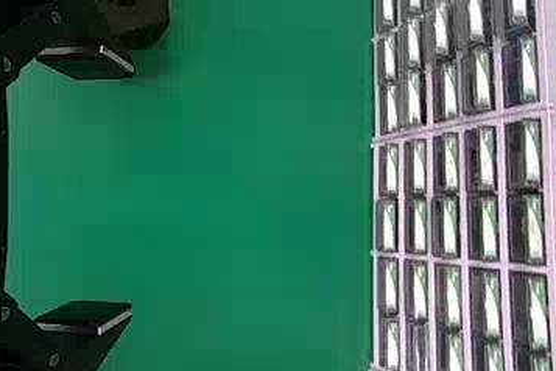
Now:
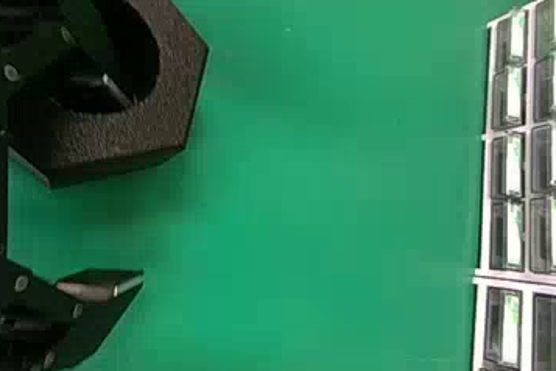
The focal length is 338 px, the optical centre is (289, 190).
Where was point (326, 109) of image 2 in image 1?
[241, 24]
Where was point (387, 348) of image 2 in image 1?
[307, 189]
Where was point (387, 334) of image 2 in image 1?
[306, 180]
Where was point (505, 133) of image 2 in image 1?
[384, 33]
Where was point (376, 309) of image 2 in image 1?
[296, 164]
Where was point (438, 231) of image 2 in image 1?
[339, 111]
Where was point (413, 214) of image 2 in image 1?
[318, 99]
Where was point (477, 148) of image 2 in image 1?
[367, 49]
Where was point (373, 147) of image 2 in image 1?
[280, 50]
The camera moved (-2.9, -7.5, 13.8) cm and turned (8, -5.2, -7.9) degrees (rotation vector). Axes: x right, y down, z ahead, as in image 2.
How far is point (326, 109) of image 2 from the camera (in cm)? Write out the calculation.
In image 1: (241, 24)
Lens distortion: small
With the camera's turn undone = (241, 24) rotated by (-8, 5.2, 7.9) degrees = (292, 77)
Shift in x = 292 - 326 = -34 px
Pixels from centre = 292 - 289 = 3 px
Depth = (focal length × move right - pixels from centre × move ahead) / shift = (338 × (-2.9) - 3 × 13.8) / (-34) = (-980.2 - 41.4) / (-34) = -1021.6 / (-34) = 30.0 cm
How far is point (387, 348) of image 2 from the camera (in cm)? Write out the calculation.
In image 1: (307, 189)
Lens distortion: small
With the camera's turn undone = (307, 189) rotated by (-8, 5.2, 7.9) degrees = (335, 241)
Shift in y = 241 - 348 = -107 px
Pixels from centre = 241 - 190 = 51 px
Depth = (focal length × move down - pixels from centre × move ahead) / shift = (338 × (-7.5) - 51 × 13.8) / (-107) = (-2535 - 703.8) / (-107) = -3238.8 / (-107) = 30.3 cm
